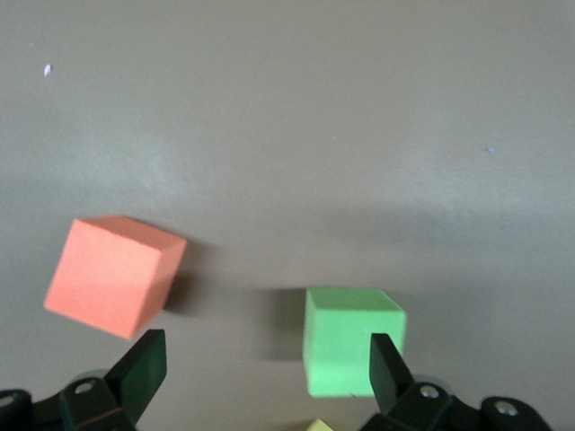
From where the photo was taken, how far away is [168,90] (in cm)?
27.4

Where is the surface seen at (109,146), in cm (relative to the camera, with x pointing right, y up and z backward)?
(-14.4, 5.8, -27.5)

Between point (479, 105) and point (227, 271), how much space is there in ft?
0.812

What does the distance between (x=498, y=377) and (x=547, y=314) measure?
0.226 ft

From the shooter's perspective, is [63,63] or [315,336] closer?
[315,336]

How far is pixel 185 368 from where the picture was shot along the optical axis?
0.288m

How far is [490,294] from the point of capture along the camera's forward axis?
0.294 m

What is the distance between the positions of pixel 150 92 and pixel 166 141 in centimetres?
4.0

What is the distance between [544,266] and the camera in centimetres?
29.4

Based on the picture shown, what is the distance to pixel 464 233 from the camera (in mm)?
290

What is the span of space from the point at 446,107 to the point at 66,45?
306 mm

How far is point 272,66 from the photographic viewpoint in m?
0.276

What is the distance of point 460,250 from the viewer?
0.954 feet

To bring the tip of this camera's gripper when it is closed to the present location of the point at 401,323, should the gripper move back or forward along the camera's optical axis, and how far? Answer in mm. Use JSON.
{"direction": "forward", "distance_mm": 67}

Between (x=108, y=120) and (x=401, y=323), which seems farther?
(x=108, y=120)

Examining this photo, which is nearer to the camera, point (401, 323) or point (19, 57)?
point (401, 323)

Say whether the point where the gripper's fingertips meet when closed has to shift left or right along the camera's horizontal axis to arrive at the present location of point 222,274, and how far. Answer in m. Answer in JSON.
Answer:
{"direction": "left", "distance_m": 0.045}

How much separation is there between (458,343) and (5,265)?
0.379m

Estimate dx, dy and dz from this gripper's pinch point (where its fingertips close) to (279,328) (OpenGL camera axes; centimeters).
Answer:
(0.2, -2.8, -12.5)

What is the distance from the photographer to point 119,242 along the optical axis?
8.80 inches

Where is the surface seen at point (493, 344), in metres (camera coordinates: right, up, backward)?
(0.175, -0.107, -0.297)

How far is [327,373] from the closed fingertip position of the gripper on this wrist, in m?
0.086

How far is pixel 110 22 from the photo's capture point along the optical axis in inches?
10.59

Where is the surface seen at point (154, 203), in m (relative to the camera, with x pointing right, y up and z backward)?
(-0.109, 0.013, -0.279)

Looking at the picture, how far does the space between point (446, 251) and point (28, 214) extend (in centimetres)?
34.2
